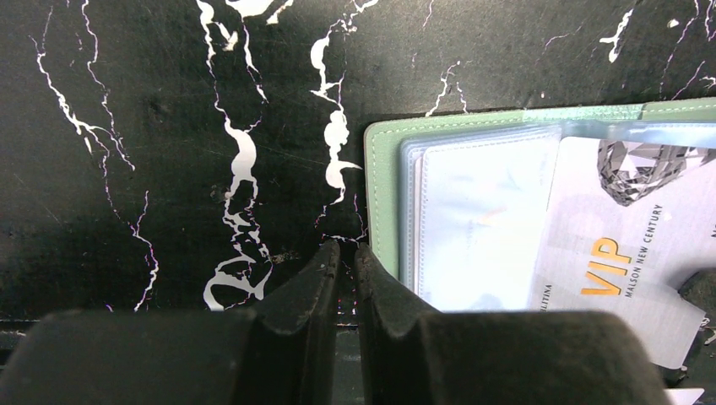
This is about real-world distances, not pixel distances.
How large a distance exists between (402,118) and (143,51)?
0.281 ft

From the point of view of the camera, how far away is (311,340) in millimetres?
65

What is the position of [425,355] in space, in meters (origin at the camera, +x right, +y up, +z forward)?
(0.007, -0.014, 0.035)

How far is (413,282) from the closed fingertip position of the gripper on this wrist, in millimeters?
30

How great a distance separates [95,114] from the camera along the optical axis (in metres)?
0.118

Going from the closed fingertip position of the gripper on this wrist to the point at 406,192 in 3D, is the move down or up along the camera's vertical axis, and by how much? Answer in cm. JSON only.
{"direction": "up", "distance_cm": 2.3}

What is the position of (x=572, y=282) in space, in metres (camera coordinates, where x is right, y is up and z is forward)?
(0.089, -0.031, 0.146)

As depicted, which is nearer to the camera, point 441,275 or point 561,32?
point 561,32

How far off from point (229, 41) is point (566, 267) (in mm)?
148

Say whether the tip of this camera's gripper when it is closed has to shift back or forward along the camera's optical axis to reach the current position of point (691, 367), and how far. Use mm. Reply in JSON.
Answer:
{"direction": "forward", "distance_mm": 61}

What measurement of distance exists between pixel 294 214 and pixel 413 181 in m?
0.047

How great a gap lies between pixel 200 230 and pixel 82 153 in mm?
47

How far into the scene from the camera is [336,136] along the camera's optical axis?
0.129 meters

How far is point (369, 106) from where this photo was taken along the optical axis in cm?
12.6

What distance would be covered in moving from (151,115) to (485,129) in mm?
115

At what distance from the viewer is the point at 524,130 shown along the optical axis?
0.421 ft

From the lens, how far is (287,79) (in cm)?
11.9

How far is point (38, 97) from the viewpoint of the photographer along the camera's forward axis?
4.50 inches

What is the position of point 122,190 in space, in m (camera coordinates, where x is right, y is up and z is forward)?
(-0.082, 0.006, 0.130)

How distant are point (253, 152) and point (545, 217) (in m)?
0.112

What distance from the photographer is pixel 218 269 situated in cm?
14.9

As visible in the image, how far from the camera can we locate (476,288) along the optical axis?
15.0cm

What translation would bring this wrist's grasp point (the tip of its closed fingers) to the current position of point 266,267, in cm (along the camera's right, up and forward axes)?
(-3.3, -0.8, 0.1)

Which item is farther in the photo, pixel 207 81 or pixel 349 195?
pixel 349 195
